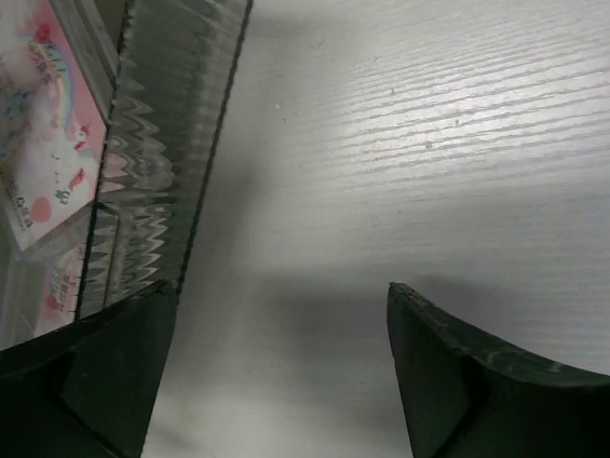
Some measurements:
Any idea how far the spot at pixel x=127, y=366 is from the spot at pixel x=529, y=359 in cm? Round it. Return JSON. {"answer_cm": 9}
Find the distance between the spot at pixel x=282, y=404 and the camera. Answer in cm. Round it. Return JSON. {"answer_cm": 22}
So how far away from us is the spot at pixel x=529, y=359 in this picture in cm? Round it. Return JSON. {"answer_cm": 8}
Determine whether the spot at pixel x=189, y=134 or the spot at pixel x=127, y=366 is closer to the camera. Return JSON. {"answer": "spot at pixel x=127, y=366"}
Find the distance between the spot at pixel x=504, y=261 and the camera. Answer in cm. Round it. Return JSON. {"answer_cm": 17}
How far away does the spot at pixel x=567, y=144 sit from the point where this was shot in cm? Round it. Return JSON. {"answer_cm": 16}
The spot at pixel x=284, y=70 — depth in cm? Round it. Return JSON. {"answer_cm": 20}
